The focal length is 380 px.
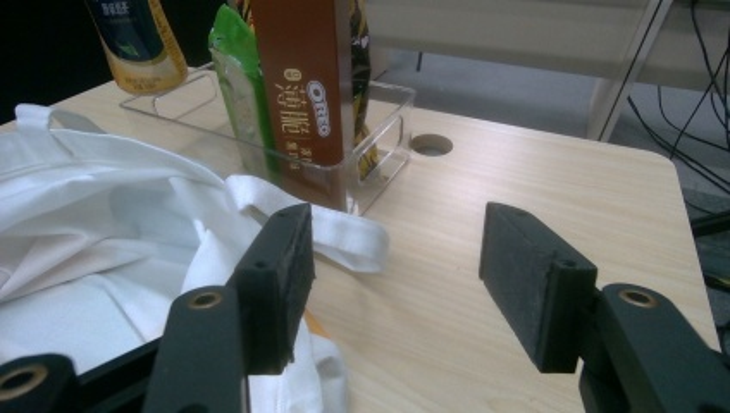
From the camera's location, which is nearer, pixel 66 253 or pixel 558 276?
pixel 558 276

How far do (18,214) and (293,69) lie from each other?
0.211m

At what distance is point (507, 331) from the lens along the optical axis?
0.255 m

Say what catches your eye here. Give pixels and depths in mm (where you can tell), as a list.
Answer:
- bag [95,224]: 284 mm
- tray [379,110]

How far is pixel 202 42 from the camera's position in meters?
1.411

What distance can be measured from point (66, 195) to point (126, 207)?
4.2cm

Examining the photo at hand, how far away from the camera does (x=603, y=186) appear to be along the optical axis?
0.369 metres

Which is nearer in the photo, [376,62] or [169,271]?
[169,271]

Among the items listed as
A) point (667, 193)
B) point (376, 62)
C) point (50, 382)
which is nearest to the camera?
point (50, 382)

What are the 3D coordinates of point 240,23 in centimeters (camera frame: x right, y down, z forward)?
(-9.6, -14.3, 28.8)

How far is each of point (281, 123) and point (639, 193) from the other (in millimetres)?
341

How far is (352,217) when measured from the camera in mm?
223

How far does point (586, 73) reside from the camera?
1326 mm

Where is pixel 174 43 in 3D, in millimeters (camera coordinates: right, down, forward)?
(-169, -145, 331)

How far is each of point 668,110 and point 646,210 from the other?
1.818 m

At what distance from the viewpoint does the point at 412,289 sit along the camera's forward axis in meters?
0.283

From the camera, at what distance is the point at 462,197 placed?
363 mm

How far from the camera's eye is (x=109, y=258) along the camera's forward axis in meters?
0.293
